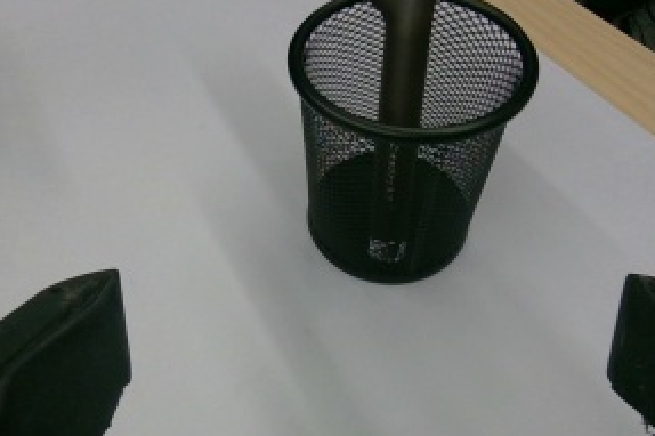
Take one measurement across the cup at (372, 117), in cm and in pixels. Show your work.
Physical size ~ 8.1 cm
Edges: (292, 81), (488, 170)
Size in pixels = sqrt((488 - 292)**2 + (170 - 81)**2) = 215 px
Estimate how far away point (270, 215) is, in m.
0.262
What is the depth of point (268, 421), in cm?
20.3
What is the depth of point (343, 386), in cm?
21.1
